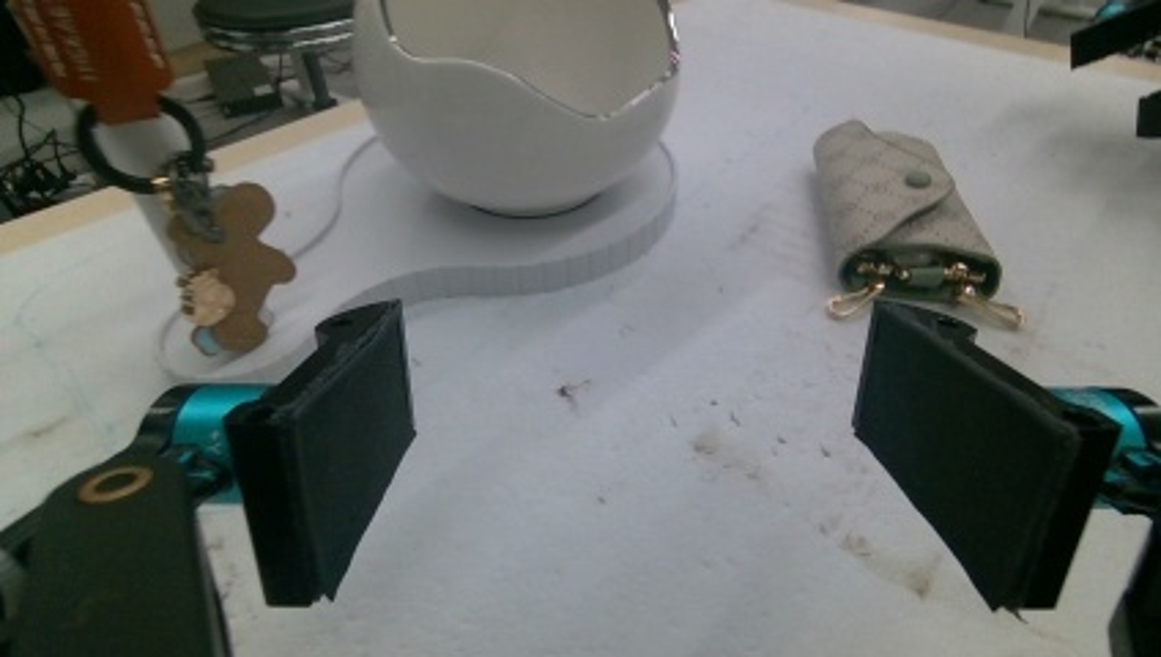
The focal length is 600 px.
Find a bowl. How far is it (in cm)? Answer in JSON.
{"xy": [518, 88], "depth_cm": 19.8}
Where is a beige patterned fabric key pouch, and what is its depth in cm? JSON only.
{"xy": [913, 253], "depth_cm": 23.8}
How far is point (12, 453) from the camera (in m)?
0.190
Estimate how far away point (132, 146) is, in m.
0.152
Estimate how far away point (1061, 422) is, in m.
0.066
